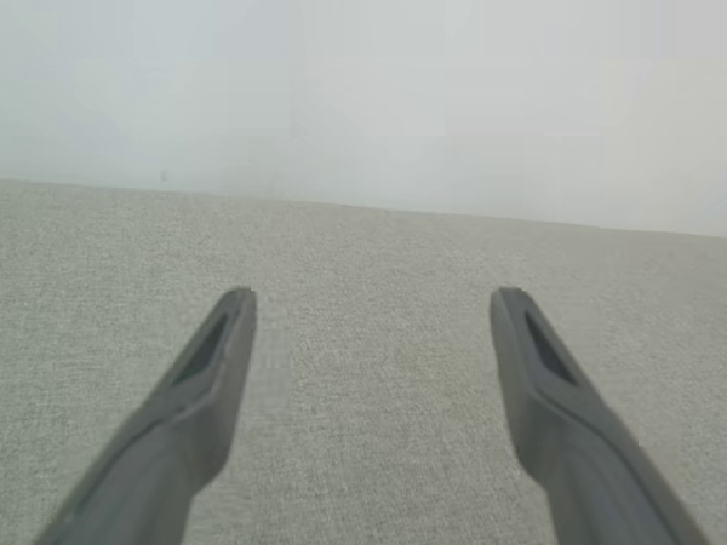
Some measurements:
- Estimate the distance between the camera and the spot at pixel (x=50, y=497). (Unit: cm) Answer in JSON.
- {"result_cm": 18.9}
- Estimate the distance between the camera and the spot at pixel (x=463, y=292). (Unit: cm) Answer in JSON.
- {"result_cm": 35.6}
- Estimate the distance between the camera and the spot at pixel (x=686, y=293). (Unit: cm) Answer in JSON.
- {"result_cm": 44.5}
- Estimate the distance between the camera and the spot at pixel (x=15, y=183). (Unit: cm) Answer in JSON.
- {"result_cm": 36.0}
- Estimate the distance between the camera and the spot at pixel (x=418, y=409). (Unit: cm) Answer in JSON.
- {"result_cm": 26.0}
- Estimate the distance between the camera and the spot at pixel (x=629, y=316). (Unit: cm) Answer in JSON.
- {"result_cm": 38.5}
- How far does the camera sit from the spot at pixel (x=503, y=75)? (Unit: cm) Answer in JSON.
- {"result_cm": 60.5}
